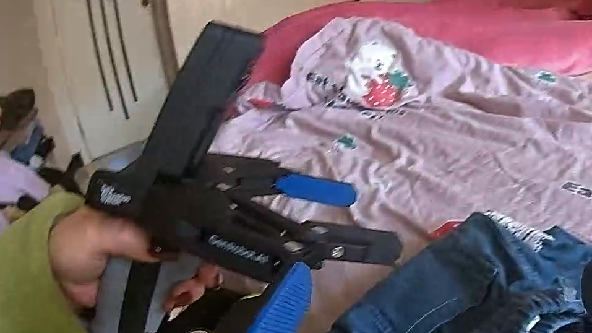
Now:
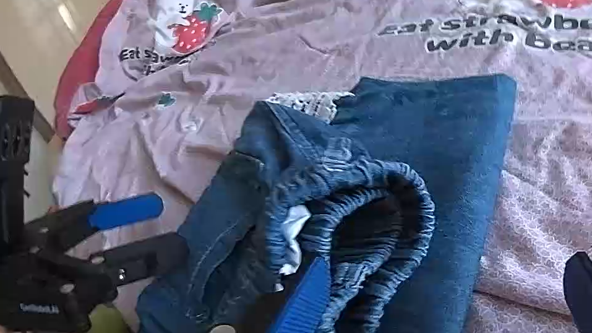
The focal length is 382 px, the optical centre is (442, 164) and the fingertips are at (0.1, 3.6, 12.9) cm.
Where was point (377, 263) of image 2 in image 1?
out of view
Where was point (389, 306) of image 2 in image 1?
out of view
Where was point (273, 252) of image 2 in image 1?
out of view
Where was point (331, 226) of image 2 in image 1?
[552, 330]
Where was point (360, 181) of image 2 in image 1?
[578, 311]
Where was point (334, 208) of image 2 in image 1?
[556, 321]
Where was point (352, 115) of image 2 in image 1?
[552, 255]
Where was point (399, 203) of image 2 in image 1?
[584, 328]
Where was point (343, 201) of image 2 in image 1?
[562, 319]
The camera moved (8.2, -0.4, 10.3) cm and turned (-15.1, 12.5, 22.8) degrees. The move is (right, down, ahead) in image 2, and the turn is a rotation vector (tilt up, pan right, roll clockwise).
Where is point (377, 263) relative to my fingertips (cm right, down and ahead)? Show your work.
Match in image 1: out of view, so can't triangulate
Depth by eye ≈ 13.7 cm
Right of the camera ≈ -2.4 cm
Down from the camera ≈ 3.7 cm
Offset = (right, down, depth) - fingertips = (-2.4, 3.7, 13.7) - (0.1, 3.6, 12.9) = (-2.5, 0.1, 0.8) cm
Would closing now pinch that exact spot? maybe
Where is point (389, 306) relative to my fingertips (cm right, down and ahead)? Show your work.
Match in image 1: out of view, so can't triangulate
Depth by eye ≈ 14.6 cm
Right of the camera ≈ -2.2 cm
Down from the camera ≈ 5.7 cm
Offset = (right, down, depth) - fingertips = (-2.2, 5.7, 14.6) - (0.1, 3.6, 12.9) = (-2.3, 2.1, 1.7) cm
Would closing now pinch that exact spot? no
